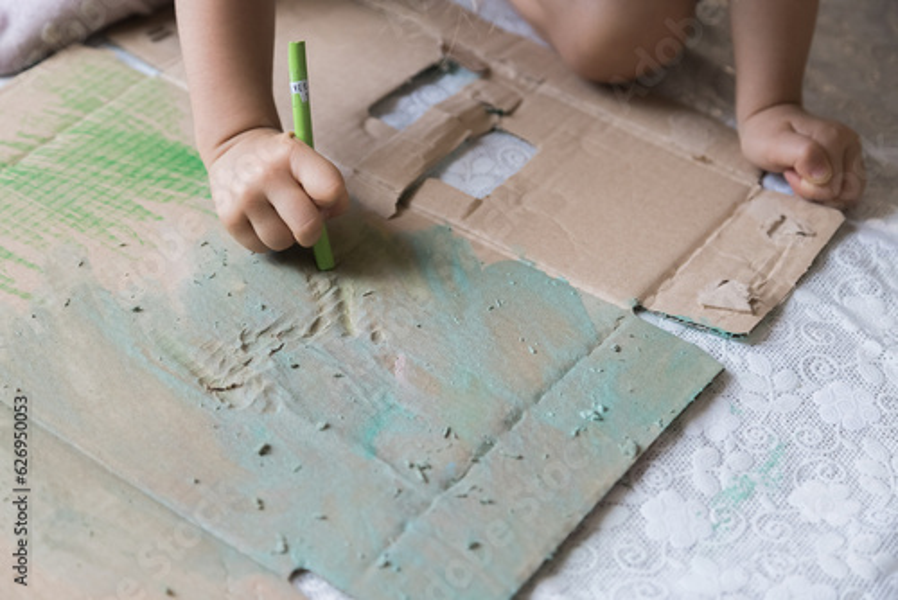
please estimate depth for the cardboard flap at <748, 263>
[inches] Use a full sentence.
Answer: From the lens, the cardboard flap at <748, 263> is about 32 in away.
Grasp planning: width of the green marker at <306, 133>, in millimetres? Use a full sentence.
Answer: For the green marker at <306, 133>, the width is 8 mm.
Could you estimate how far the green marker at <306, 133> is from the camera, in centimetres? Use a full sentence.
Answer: Seen from the camera, the green marker at <306, 133> lies at a depth of 79 cm.
